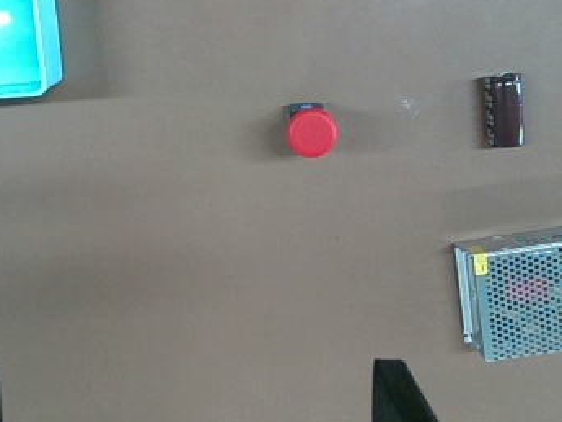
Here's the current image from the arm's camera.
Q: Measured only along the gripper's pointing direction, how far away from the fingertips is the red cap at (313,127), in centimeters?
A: 32.9
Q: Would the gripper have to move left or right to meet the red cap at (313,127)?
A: right
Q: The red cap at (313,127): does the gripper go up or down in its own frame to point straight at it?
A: up
